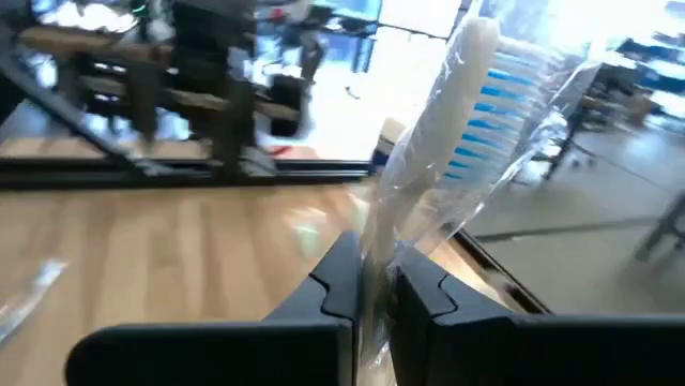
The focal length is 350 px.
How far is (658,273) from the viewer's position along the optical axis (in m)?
2.31

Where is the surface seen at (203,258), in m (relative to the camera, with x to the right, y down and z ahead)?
(-0.181, 0.091, 0.460)

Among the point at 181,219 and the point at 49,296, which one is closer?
the point at 49,296

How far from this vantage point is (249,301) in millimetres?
415

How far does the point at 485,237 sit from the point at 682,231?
158.5 centimetres

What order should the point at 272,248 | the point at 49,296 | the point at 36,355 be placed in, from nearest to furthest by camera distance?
the point at 36,355 → the point at 49,296 → the point at 272,248

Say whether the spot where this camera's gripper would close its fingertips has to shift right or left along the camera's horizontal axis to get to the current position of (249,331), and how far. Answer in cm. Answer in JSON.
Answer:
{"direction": "left", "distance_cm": 2.0}

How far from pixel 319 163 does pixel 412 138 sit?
2.132 feet

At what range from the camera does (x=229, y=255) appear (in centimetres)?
47.4

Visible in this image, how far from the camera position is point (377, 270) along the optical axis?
0.284 feet

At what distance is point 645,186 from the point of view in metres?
3.61

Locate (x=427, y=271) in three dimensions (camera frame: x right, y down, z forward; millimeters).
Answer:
(19, 18, 77)

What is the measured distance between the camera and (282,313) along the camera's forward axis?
60 millimetres

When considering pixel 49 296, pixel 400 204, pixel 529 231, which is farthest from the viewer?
pixel 529 231

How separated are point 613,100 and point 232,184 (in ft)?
14.05

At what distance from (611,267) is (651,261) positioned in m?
0.45

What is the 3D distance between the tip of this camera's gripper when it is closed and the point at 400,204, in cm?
2.6

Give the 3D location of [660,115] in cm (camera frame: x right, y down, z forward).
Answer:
(334.7, -77.3, 360.4)

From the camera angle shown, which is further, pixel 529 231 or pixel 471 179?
pixel 529 231

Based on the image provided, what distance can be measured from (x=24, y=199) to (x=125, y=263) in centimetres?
19.9

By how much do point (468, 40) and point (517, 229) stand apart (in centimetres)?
265.1

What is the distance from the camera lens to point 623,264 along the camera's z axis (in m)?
2.33

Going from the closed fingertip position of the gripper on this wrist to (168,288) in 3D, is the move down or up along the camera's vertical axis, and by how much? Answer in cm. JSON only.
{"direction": "down", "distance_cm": 9.8}

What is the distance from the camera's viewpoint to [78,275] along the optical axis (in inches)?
15.57

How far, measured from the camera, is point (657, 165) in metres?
3.60

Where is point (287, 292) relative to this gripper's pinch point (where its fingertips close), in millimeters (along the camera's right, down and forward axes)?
(-78, 111, 332)

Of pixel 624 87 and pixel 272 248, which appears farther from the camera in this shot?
pixel 624 87
